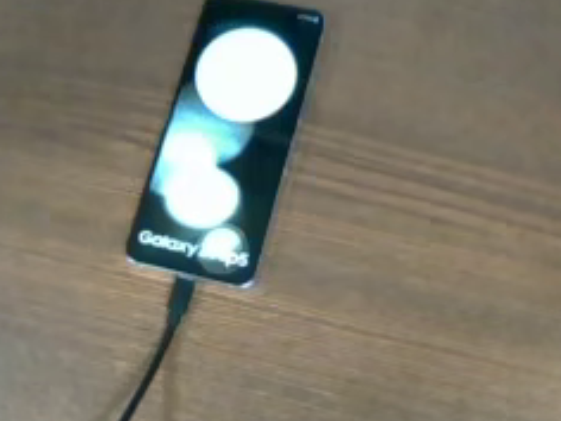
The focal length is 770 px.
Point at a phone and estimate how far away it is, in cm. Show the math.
Location: (246, 77)
Edge pixels: (169, 120), (288, 154)
Apparent span = √((288 − 169)² + (154 − 120)²) = 124 px
Real span ≈ 6.9 cm
Distance from the camera = focal length × real span ÷ apparent span = 770 × 6.9 ÷ 124 = 42.8 cm
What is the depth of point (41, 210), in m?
0.420
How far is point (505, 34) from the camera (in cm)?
44.3
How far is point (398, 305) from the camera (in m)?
0.404
